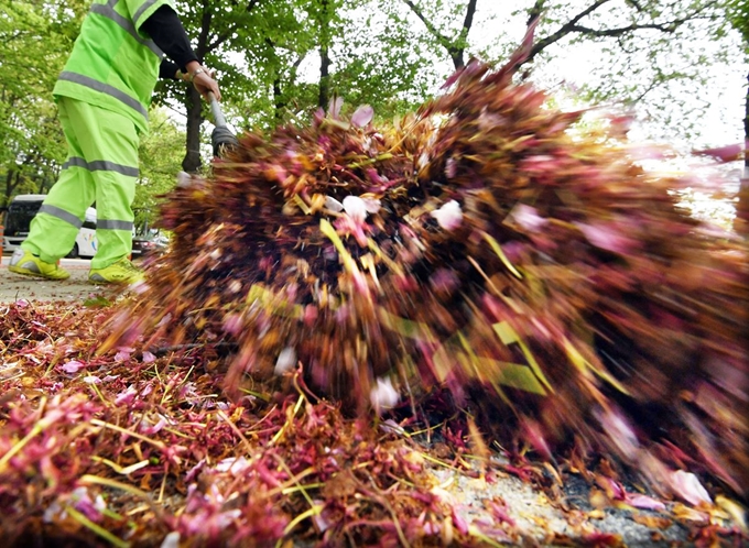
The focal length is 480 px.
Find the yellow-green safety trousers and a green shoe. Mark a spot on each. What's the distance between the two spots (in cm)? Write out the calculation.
Yellow-green safety trousers: pixel (89, 185), depth ≈ 223.7 cm
Green shoe: pixel (35, 266), depth ≈ 227.7 cm
Offset across the image ≈ 46.7 cm
Depth offset = 227.7 − 223.7 = 4.0 cm
Total distance = √(offset across the image² + depth offset²) = √(46.7² + 4.0²) = 46.9 cm
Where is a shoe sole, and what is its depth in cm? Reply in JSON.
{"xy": [34, 274], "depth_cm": 231.6}
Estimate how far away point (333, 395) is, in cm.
89.2
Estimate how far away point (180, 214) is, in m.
1.174
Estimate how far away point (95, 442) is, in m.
0.788
